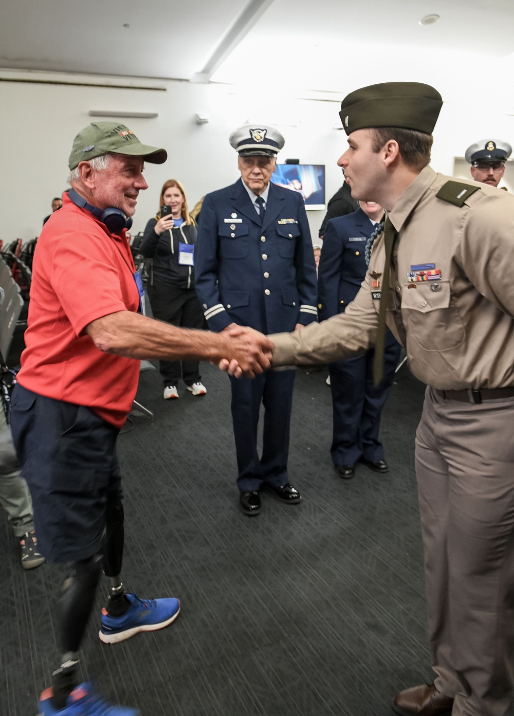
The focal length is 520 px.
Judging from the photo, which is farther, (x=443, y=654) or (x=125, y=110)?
(x=125, y=110)

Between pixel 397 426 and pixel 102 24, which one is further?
pixel 102 24

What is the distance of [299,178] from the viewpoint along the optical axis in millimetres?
9609

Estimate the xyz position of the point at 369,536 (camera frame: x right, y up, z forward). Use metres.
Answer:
(0.53, -0.83, 2.41)

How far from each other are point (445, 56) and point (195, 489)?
8.90 meters

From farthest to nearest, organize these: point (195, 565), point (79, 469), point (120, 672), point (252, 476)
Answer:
1. point (252, 476)
2. point (195, 565)
3. point (120, 672)
4. point (79, 469)

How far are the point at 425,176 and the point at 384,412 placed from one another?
9.42 ft

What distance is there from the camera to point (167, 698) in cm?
161

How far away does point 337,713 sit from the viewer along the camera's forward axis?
1.54 meters

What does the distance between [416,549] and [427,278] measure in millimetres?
1549

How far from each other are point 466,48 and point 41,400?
31.4 feet

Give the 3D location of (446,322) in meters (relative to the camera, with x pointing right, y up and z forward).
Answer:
(0.44, 0.08, 1.20)

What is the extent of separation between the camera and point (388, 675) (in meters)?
1.67

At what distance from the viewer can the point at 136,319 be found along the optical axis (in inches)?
51.7

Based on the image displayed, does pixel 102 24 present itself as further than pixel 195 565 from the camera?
Yes

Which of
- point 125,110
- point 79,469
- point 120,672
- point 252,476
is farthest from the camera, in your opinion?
point 125,110

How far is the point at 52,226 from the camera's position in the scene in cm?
133

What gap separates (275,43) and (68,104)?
3365mm

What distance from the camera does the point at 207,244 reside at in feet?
8.45

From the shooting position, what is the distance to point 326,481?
2936mm

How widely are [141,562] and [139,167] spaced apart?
1669 millimetres

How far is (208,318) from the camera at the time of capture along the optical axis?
2559mm

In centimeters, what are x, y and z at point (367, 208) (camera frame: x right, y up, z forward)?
(59, 80, 276)
